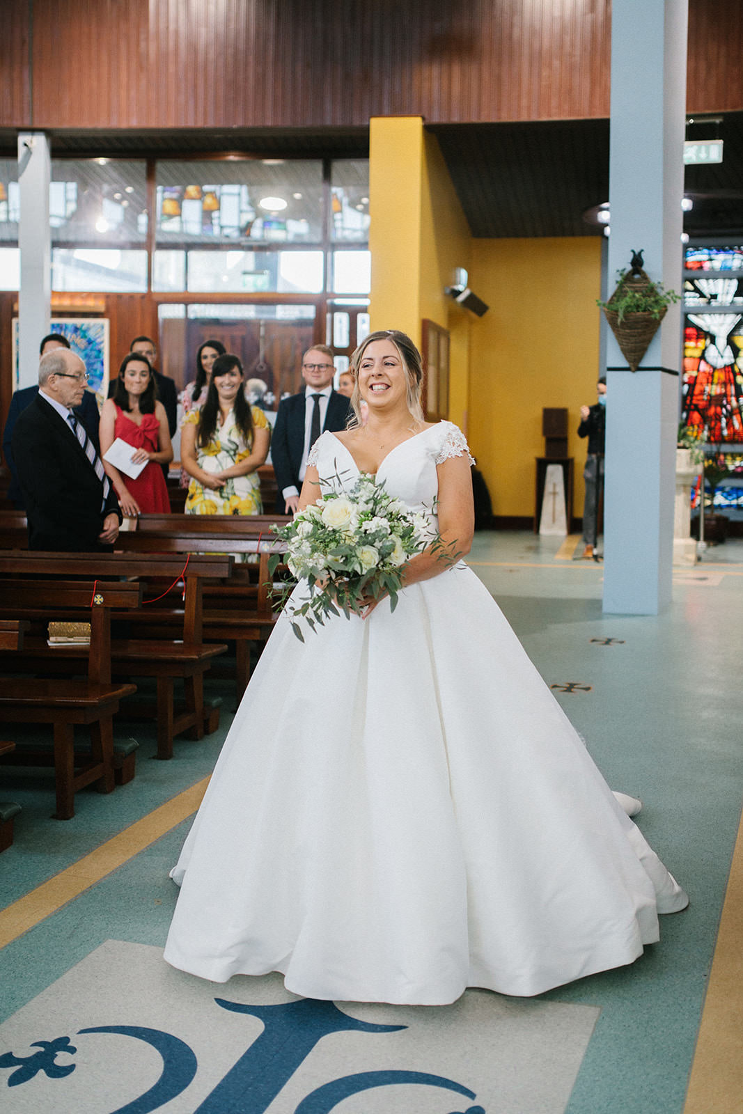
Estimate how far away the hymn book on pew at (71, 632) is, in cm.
443.0
